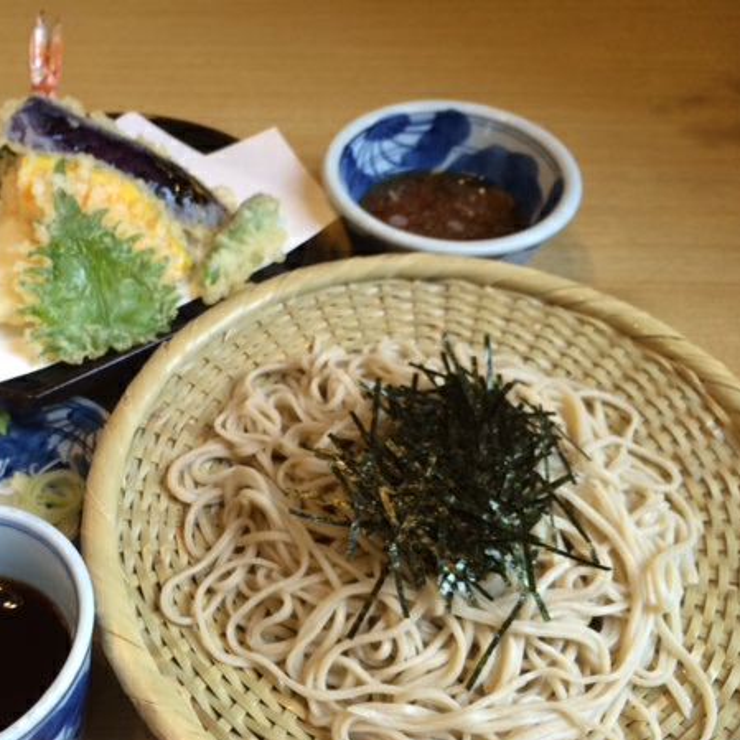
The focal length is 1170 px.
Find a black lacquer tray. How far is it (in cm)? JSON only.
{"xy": [112, 363], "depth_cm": 40.2}
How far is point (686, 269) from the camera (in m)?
0.48
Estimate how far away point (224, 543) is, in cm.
36.0
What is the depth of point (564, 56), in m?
0.60
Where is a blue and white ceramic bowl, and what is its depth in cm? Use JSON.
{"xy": [455, 154], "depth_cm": 48.5}
